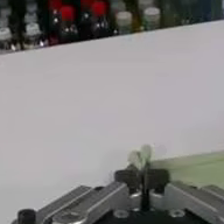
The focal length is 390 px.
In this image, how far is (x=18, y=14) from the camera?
993mm

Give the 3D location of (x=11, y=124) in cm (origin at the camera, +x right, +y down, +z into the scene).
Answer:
(-7.3, 0.8, 28.2)

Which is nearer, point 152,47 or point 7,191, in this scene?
point 7,191

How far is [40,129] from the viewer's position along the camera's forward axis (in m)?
0.275

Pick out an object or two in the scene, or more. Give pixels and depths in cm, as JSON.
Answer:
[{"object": "green cloth", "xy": [145, 154], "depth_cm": 24.4}]

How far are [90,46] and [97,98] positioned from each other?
87 mm

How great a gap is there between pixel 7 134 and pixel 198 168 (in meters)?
0.132

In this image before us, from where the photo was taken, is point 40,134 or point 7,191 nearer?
point 7,191

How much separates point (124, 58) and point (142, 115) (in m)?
0.084

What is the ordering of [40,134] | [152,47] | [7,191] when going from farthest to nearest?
[152,47], [40,134], [7,191]

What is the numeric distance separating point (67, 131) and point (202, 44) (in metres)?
0.157

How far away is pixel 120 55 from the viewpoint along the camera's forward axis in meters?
0.347

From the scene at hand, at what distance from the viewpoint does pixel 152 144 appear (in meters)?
0.254

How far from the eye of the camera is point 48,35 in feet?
3.050

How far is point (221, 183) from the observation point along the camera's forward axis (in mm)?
238

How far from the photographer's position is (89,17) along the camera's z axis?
91.4 centimetres

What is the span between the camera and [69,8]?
878 millimetres

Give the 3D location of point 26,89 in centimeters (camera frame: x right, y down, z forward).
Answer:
(-7.0, -1.9, 31.7)
